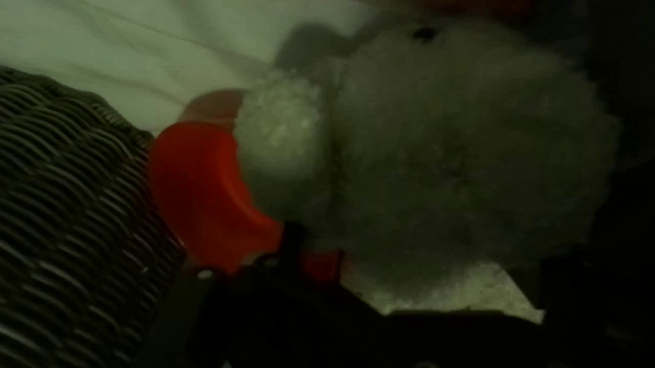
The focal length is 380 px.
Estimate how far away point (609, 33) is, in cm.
9.8
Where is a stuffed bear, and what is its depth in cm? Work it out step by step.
Pixel: (460, 148)
Opposite edges: (242, 176), (618, 122)
Apparent size = sqrt((618 - 242)^2 + (176 - 122)^2) = 380 px
Physical size: about 10.7 cm
Depth = focal length * physical size / apparent size = 380 * 10.7 / 380 = 10.7 cm
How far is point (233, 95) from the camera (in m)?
0.206
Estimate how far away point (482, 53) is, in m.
0.103
